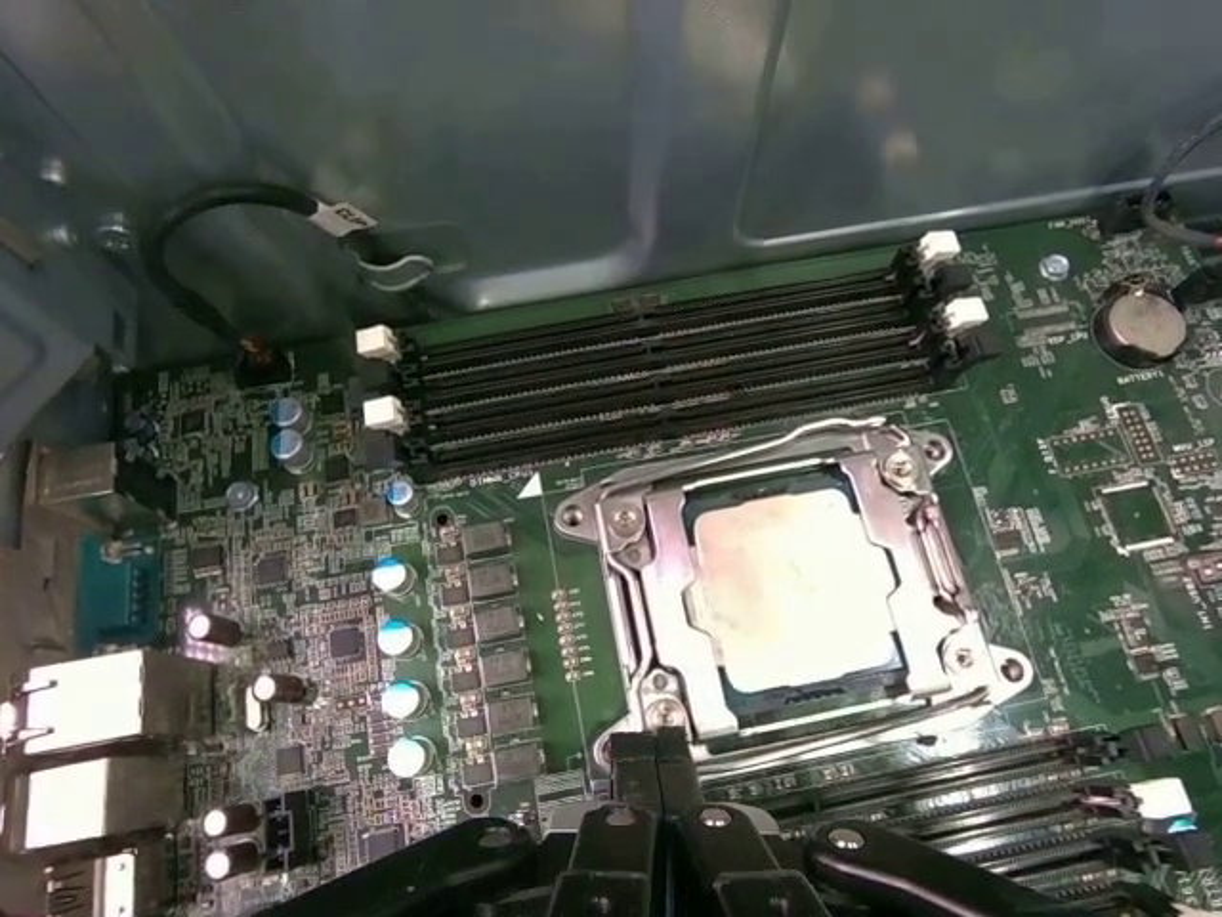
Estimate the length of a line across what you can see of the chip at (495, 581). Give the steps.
True span: about 1.1 cm
Edge pixels: (468, 581), (516, 581)
Span in pixels = 516 - 468 = 48 px
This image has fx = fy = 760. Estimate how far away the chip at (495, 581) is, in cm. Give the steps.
Distance from the camera = focal length * true span / span in pixels = 760 * 1.1 / 48 = 17.4 cm
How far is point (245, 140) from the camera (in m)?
0.146
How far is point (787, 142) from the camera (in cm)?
17.3
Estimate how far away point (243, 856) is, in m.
0.155
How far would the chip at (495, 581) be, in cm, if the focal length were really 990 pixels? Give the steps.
Distance from the camera = focal length * true span / span in pixels = 990 * 1.1 / 48 = 22.7 cm
